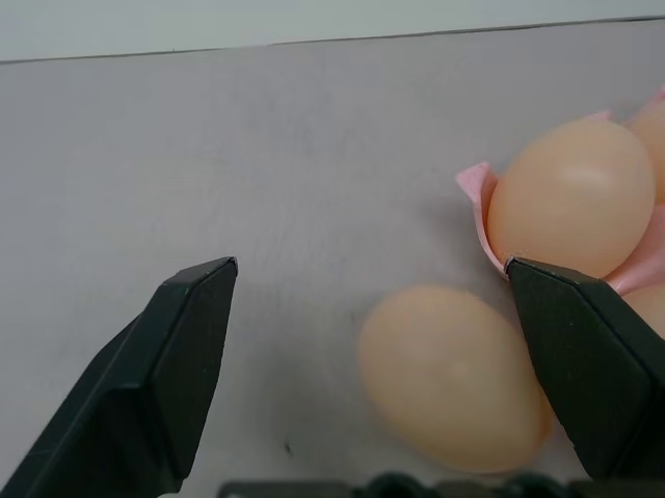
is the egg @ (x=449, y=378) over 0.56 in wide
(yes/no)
yes
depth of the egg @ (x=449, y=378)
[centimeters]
Close to 8.4 cm.
